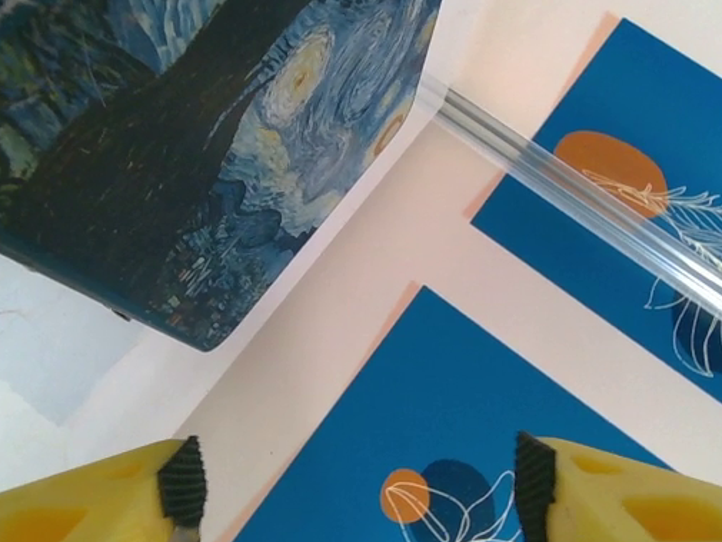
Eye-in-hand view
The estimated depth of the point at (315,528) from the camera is 669 mm.
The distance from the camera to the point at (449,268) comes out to 767 mm.
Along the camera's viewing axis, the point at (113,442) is 454 mm out.
